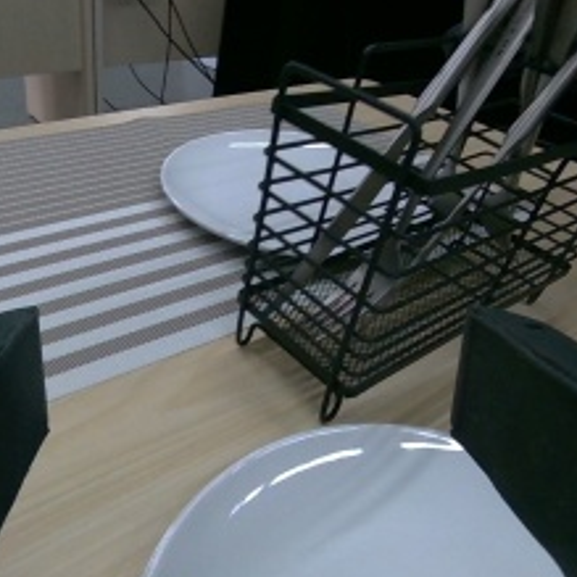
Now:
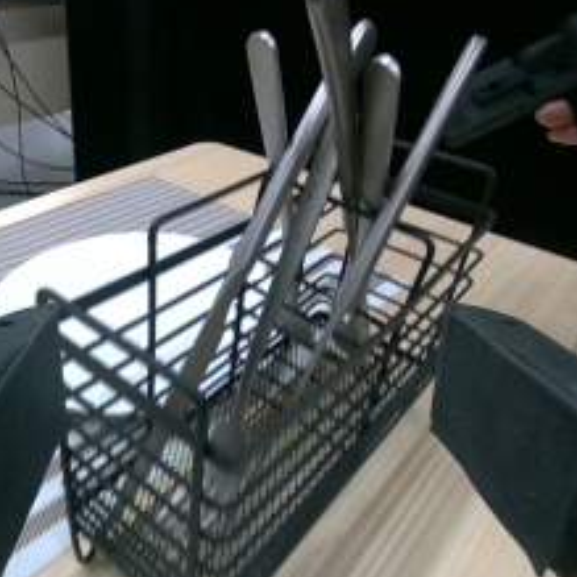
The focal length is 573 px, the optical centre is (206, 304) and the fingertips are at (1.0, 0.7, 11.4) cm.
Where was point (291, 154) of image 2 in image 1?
[488, 15]
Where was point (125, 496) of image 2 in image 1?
[284, 294]
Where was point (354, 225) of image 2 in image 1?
[533, 81]
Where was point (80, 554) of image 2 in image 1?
[240, 336]
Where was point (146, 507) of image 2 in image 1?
[302, 304]
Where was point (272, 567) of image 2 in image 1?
[403, 365]
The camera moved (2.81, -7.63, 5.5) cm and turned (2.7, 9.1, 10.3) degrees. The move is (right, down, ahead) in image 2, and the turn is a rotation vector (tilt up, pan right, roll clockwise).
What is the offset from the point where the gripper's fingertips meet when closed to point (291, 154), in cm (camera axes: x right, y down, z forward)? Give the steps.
Same point in image 1: (488, 15)
Lens distortion: small
Corrected for the turn = (488, 15) rotated by (-2.7, -9.1, -10.3) degrees = (330, 28)
Parallax in y = 28 − 154 = -126 px
Pixels from centre = 28 − 304 = -276 px
Depth = (focal length × move down − pixels from centre × move ahead) ÷ parallax = (573 × (-7.63) − (-276) × 5.5) ÷ (-126) = (-4371.99 − (-1518)) ÷ (-126) = -2853.99 ÷ (-126) = 22.7 cm
Right of the camera = (x − centre x) × depth ÷ focal length = (291 − 206) × 22.7 ÷ 573 = 3.4 cm
Down from the camera = (y − centre y) × depth ÷ focal length = (154 − 304) × 22.7 ÷ 573 = -5.9 cm
Offset = (right, down, depth) − fingertips = (3.4, -5.9, 22.7) − (1.0, 0.7, 11.4) = (2.4, -6.6, 11.3) cm
Is that point where the fingertips would close? no
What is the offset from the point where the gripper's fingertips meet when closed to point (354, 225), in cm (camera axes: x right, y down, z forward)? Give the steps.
Same point in image 1: (533, 81)
Lens distortion: small
Corrected for the turn = (533, 81) rotated by (-2.7, -9.1, -10.3) degrees = (380, 83)
Parallax in y = 83 − 225 = -142 px
Pixels from centre = 83 − 304 = -221 px
Depth = (focal length × move down − pixels from centre × move ahead) ÷ parallax = (573 × (-7.63) − (-221) × 5.5) ÷ (-142) = (-4371.99 − (-1215.5)) ÷ (-142) = -3156.49 ÷ (-142) = 22.2 cm
Right of the camera = (x − centre x) × depth ÷ focal length = (354 − 206) × 22.2 ÷ 573 = 5.7 cm
Down from the camera = (y − centre y) × depth ÷ focal length = (225 − 304) × 22.2 ÷ 573 = -3.1 cm
Offset = (right, down, depth) − fingertips = (5.7, -3.1, 22.2) − (1.0, 0.7, 11.4) = (4.7, -3.8, 10.8) cm
Is that point where the fingertips would close? no
